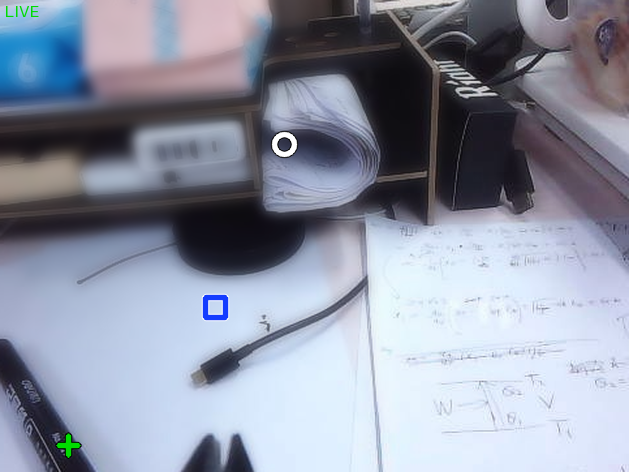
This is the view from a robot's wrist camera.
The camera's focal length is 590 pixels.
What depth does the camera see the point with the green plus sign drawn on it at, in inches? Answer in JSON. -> {"estimate_in": 10.8}
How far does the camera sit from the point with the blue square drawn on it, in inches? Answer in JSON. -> {"estimate_in": 15.0}
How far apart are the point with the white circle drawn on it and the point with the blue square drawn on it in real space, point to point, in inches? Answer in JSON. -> {"estimate_in": 5.0}
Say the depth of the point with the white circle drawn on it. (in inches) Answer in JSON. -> {"estimate_in": 16.8}
